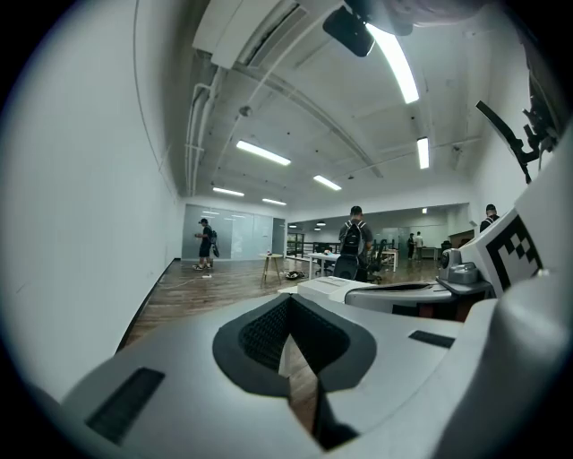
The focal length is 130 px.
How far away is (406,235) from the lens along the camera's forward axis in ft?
14.356

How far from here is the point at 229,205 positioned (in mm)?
5846

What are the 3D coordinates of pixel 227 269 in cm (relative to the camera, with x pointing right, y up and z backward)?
(-204.2, -136.6, -416.1)

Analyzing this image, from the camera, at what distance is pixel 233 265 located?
15.627 ft

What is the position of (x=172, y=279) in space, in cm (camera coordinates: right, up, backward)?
(-276.2, -120.5, -249.4)

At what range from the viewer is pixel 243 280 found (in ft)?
10.695

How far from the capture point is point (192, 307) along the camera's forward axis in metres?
1.613

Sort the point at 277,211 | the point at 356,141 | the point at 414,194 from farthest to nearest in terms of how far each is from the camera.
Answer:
1. the point at 277,211
2. the point at 414,194
3. the point at 356,141

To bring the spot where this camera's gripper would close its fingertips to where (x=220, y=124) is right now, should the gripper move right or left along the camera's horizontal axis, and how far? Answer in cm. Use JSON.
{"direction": "left", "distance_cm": 163.9}

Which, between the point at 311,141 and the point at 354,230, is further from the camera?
the point at 311,141

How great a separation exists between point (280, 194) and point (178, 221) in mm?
5119

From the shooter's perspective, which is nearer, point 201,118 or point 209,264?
point 201,118

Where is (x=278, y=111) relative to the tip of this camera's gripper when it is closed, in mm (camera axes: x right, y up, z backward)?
(-226, 2448, -2158)

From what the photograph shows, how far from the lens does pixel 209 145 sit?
3.279 m

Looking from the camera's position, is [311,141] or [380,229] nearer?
[311,141]

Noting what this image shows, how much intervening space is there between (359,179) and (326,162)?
1625 mm

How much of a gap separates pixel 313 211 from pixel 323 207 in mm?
535

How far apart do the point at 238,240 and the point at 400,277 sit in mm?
6277

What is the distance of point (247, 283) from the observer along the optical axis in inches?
118.64

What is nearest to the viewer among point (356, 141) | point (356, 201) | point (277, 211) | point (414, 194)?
point (356, 141)

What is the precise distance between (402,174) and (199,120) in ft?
18.191

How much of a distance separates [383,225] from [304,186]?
3.809 meters

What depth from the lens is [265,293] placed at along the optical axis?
2.526 m

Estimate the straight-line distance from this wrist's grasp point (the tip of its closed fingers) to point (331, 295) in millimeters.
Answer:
548

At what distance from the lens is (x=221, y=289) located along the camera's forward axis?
2.518m

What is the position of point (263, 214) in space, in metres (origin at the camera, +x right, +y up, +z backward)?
(-1.288, 0.677, -6.665)

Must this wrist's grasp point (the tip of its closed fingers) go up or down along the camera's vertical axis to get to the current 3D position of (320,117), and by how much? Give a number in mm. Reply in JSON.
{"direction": "up", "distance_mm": 2214}
